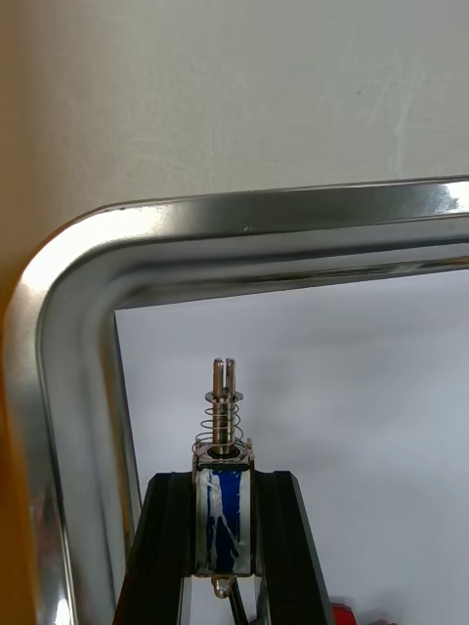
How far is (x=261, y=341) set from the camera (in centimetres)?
13.4

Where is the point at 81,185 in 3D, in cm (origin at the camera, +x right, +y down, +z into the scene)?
(-4.8, -4.0, 12.8)

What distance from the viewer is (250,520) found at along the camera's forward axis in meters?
0.092

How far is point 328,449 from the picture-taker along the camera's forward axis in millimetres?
137

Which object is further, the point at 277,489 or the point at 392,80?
the point at 392,80

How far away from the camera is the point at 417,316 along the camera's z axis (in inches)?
5.44

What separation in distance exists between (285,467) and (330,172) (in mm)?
105

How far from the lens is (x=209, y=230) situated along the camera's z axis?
0.331 feet

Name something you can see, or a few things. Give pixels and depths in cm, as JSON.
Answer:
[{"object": "tray", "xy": [243, 229], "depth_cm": 10.1}]

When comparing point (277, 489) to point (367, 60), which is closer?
point (277, 489)

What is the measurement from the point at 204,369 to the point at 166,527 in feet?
0.187

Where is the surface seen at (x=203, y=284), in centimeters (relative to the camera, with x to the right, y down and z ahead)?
(-0.7, -0.6, 12.8)

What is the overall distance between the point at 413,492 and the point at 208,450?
0.297 ft

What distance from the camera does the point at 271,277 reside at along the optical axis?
5.16 inches

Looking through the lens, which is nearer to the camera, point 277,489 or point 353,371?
point 277,489

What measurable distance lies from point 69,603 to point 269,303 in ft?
0.347

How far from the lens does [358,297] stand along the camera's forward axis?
13.6 centimetres

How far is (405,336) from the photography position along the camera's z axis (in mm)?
138
